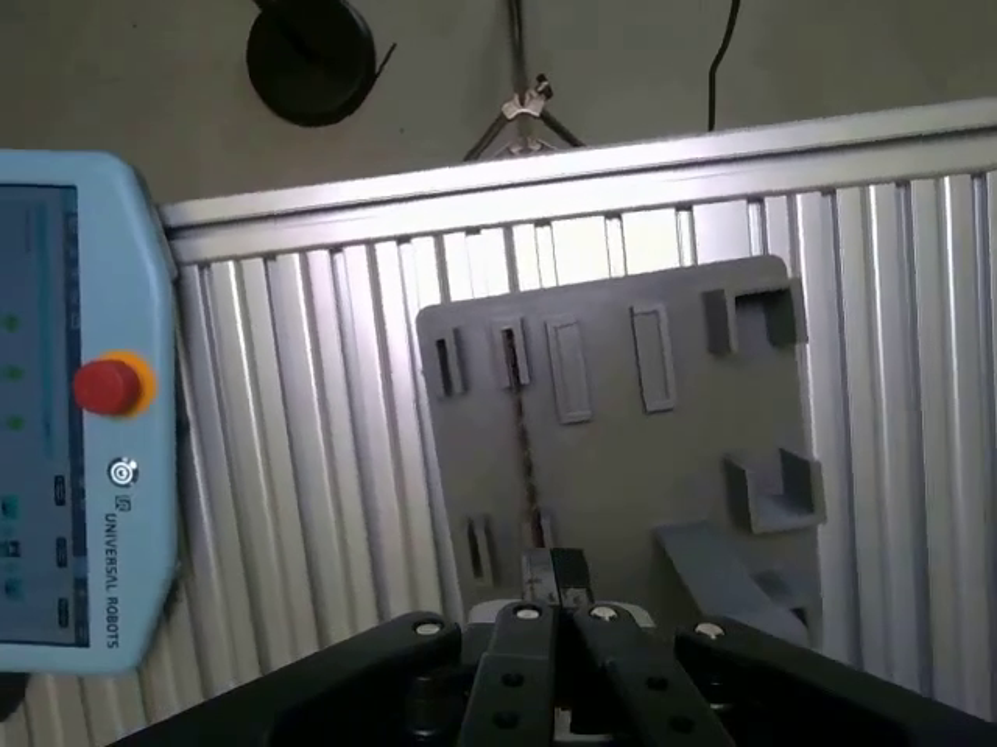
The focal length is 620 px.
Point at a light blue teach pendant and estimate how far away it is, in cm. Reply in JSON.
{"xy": [63, 469], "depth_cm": 34.3}
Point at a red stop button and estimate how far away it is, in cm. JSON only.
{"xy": [114, 385], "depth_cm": 31.4}
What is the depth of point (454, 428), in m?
0.351
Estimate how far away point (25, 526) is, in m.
0.347
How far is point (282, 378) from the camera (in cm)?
36.2
